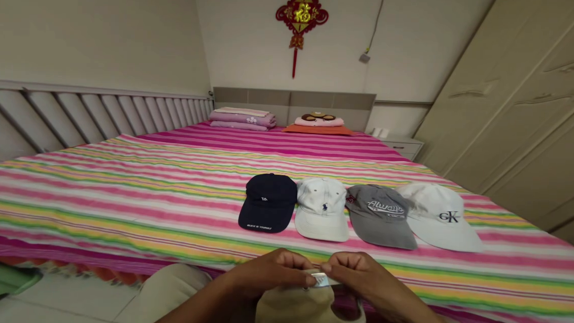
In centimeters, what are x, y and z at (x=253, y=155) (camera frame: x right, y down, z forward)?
(-20.0, -4.5, 95.4)

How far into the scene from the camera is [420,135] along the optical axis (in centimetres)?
209.2

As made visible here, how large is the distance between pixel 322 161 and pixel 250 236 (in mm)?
671

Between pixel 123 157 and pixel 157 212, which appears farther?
pixel 123 157

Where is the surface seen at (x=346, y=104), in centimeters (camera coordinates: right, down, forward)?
(72.9, -92.8, 201.7)

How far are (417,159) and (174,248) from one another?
270.1 centimetres

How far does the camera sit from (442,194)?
1.523ft

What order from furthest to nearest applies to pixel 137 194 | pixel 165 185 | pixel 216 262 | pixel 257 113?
pixel 257 113, pixel 165 185, pixel 137 194, pixel 216 262

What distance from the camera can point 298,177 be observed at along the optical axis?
701 millimetres

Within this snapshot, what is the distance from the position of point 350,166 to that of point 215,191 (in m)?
0.694

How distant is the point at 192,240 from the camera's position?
38.7cm

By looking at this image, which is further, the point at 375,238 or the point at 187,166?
the point at 187,166

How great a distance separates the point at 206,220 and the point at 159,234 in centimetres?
11.7

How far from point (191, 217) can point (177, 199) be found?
4.73 inches

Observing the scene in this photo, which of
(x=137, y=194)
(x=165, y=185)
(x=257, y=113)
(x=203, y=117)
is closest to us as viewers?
(x=137, y=194)

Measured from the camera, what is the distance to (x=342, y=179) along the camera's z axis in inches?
28.53

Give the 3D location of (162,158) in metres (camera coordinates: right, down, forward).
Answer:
(-0.655, -0.017, 0.816)

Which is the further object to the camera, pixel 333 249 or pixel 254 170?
pixel 254 170

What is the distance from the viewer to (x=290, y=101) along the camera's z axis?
201.6 cm

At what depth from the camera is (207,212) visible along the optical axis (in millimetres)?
465

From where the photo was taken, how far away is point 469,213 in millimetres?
551

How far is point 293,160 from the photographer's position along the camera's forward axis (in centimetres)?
94.3

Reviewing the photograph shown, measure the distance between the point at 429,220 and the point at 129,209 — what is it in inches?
34.59
